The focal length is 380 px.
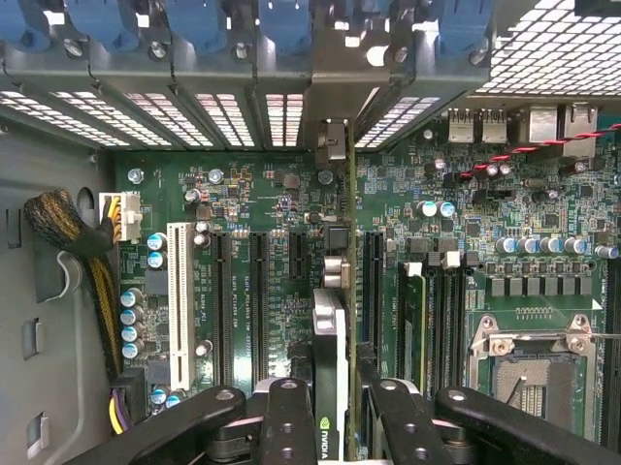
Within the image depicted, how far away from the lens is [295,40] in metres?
0.09

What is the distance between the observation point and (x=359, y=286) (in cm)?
20.8

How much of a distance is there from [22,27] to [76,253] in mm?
83

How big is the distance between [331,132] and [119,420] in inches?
6.25

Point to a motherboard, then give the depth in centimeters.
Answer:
[243,194], 20.4 centimeters

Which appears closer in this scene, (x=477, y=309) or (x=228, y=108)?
(x=228, y=108)

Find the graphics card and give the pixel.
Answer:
[330,358]

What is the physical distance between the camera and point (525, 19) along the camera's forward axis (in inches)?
4.21

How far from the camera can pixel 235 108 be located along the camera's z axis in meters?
0.12

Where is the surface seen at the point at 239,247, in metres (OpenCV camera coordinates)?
(-0.038, 0.006, 0.205)

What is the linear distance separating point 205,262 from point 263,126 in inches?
3.44

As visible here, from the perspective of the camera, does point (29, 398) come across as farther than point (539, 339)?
No

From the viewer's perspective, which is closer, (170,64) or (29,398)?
(170,64)

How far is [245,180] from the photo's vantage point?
20.4 cm

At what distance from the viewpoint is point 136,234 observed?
7.66 inches

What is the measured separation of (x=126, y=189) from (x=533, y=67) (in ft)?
0.64

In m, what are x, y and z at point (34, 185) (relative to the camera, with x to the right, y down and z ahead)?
(-0.106, -0.020, 0.146)

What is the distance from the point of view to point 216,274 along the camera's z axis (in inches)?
8.04

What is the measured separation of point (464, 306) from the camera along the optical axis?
211 mm
